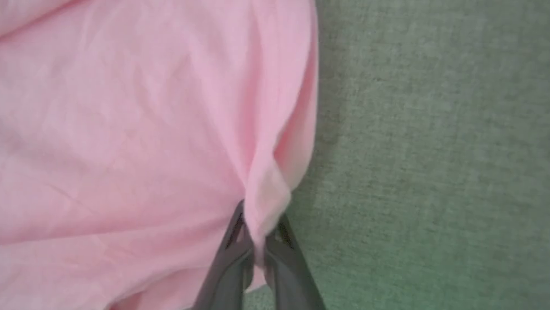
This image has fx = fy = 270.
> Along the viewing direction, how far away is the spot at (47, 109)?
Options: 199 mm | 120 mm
120 mm
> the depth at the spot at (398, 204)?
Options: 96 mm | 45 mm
96 mm
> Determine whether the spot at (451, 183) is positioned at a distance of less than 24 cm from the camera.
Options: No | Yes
Yes
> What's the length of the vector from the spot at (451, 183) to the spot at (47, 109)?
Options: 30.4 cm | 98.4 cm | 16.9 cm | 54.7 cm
16.9 cm
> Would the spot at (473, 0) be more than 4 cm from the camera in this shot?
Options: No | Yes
Yes
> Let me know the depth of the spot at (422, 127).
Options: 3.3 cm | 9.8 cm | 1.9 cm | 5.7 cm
9.8 cm
